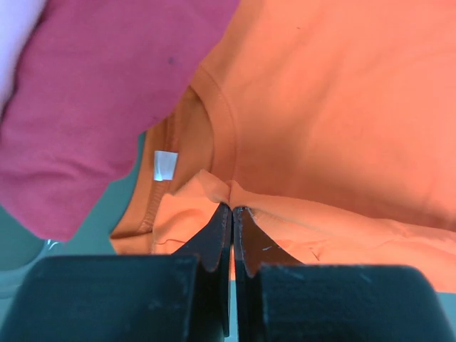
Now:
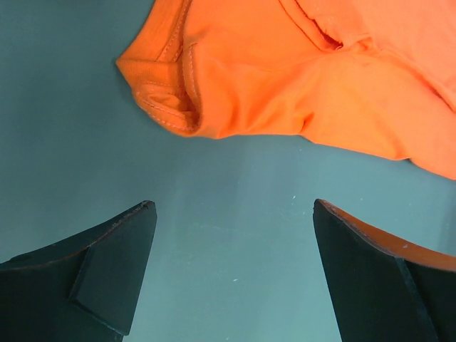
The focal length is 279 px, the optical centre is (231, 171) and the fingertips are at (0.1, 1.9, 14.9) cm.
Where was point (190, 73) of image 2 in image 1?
[158, 249]
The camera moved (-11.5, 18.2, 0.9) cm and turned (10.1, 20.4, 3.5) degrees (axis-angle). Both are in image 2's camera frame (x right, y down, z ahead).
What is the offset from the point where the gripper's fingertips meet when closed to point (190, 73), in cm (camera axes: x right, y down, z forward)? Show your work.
In image 1: (158, 249)
Lens distortion: small
Without the rotation = (158, 249) rotated by (-10.1, -20.4, -3.5) degrees = (32, 336)
Parallax in y = 336 - 73 = 263 px
Pixels from centre = 336 - 171 = 165 px
Depth = (focal length × move down - pixels from centre × move ahead) / parallax = (279 × 18.2 - 165 × 0.9) / 263 = (5077.8 - 148.5) / 263 = 4929.3 / 263 = 18.7 cm
Right of the camera = (x - centre x) × depth / focal length = (190 - 231) × 18.7 / 279 = -2.7 cm
Down from the camera = (y - centre y) × depth / focal length = (73 - 171) × 18.7 / 279 = -6.6 cm
Offset = (right, down, depth) - fingertips = (-2.7, -6.6, 18.7) - (0.1, 1.9, 14.9) = (-2.8, -8.5, 3.8) cm
Would closing now pinch that exact spot? no
